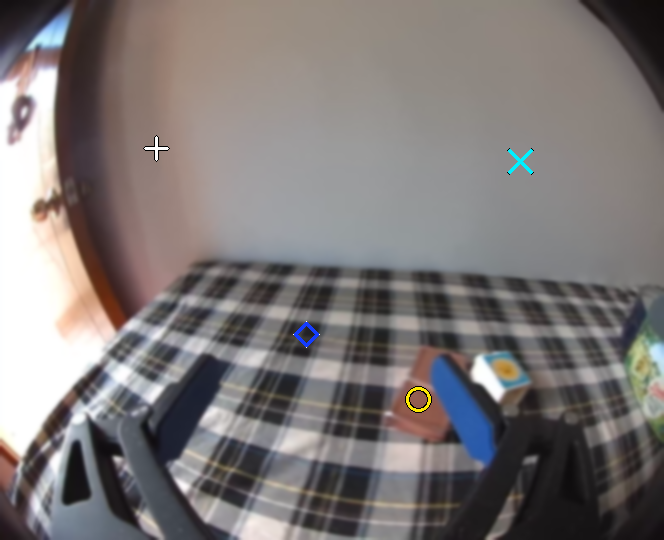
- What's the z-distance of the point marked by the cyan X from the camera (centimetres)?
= 22.2
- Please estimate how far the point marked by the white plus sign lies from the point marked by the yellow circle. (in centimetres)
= 50.8
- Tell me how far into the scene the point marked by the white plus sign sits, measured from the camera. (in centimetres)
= 32.4
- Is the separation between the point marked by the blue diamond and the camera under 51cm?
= yes
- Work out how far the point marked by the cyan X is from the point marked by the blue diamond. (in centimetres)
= 33.7
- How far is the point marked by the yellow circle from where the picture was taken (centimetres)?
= 14.8
